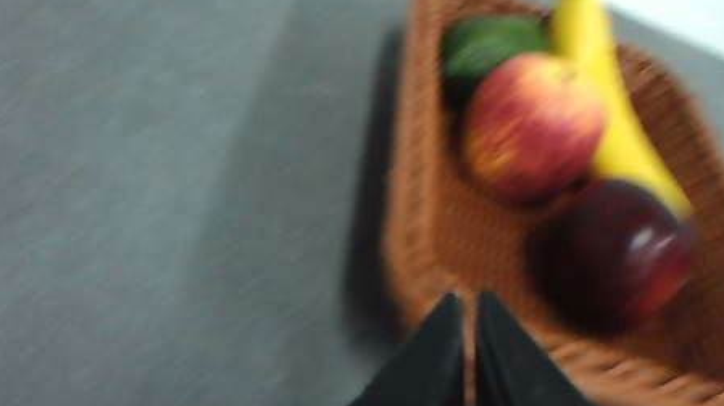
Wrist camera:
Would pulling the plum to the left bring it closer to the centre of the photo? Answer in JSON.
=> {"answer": "yes"}
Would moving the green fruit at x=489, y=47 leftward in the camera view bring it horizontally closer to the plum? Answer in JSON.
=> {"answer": "no"}
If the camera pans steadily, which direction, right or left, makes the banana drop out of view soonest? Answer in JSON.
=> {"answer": "left"}
